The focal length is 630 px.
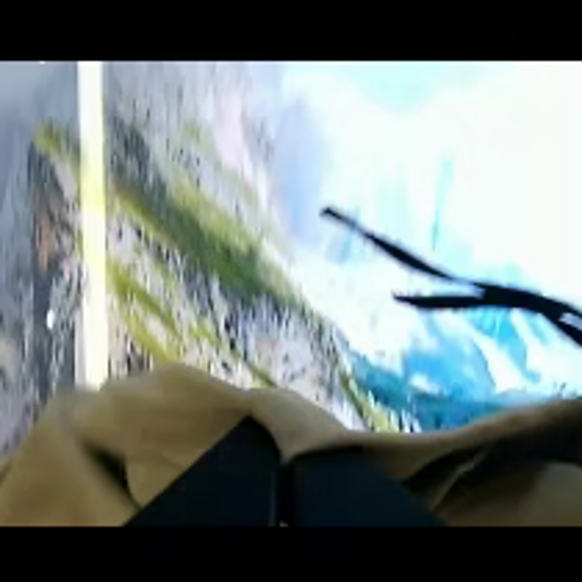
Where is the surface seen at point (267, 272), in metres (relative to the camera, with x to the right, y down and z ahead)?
(-0.015, -0.012, 0.413)

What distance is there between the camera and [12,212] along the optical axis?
1.791 ft

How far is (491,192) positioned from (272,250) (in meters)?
0.137

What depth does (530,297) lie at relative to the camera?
1.089ft

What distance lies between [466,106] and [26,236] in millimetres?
373

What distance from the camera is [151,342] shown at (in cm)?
45.9

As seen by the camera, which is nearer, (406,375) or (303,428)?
(303,428)

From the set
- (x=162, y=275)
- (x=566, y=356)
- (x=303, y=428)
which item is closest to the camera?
(x=303, y=428)

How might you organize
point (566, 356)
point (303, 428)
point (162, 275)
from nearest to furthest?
point (303, 428) < point (566, 356) < point (162, 275)

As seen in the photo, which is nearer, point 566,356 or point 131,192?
point 566,356

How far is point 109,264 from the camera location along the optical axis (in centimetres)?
48.2

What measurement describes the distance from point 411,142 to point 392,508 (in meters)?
0.290

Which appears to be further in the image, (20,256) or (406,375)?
(20,256)

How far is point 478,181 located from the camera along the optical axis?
34.6 cm

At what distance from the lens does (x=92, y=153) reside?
496 mm

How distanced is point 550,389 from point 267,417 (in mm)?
228

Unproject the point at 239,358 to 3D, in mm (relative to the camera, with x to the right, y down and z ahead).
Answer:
(-34, 45, 423)

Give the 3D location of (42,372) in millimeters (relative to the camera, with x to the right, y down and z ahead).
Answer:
(-208, 69, 522)

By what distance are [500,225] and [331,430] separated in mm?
233

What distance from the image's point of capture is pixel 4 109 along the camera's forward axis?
1.806 ft

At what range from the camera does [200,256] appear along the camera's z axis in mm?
441

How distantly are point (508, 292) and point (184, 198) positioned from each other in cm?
22.9

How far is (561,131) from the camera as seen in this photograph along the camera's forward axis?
326 millimetres
